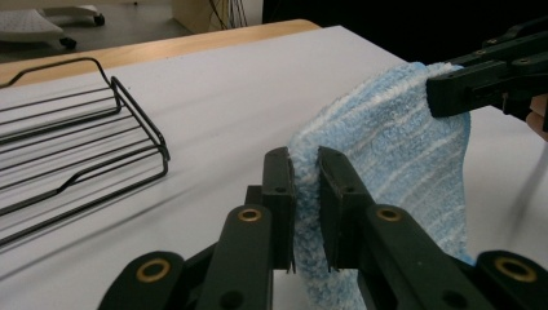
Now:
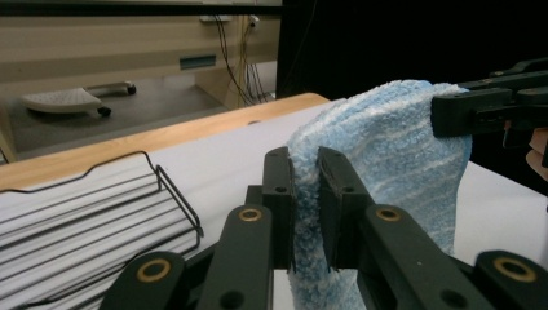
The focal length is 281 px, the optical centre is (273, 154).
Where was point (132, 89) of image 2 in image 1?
[100, 20]
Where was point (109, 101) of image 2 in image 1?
[73, 31]
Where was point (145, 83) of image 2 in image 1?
[115, 13]
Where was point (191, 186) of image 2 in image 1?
[160, 108]
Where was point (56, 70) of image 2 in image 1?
out of view
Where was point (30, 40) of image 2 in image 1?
out of view
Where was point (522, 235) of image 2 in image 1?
[526, 171]
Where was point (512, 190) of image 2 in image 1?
[516, 127]
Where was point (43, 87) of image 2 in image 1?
out of view
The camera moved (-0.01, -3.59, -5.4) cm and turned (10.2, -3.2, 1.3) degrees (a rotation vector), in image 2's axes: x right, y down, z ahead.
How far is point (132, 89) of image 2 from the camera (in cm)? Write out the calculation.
In image 1: (100, 20)
Lens distortion: small
Without the rotation = (100, 20) rotated by (-10.2, 3.2, -1.3) degrees = (129, 84)
Disparity in y = 84 − 89 = -5 px, too small to triangulate
Depth by eye ≈ 191.4 cm
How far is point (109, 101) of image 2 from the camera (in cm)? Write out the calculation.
In image 1: (73, 31)
Lens distortion: small
Without the rotation = (73, 31) rotated by (-10.2, 3.2, -1.3) degrees = (104, 94)
Disparity in y = 94 − 101 = -7 px, too small to triangulate
Depth by eye ≈ 181.0 cm
